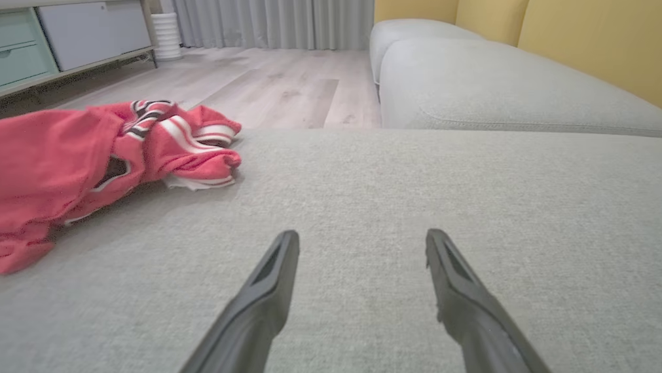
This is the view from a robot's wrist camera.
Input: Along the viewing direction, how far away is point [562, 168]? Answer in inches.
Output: 11.2 in.
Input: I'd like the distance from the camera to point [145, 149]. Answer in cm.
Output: 25.8 cm.
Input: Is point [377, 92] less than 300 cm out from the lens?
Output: Yes.
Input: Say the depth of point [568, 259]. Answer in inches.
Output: 7.3 in.
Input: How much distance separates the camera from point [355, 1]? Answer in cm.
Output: 329.9 cm.
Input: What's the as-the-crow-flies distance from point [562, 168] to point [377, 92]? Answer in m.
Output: 1.768 m.
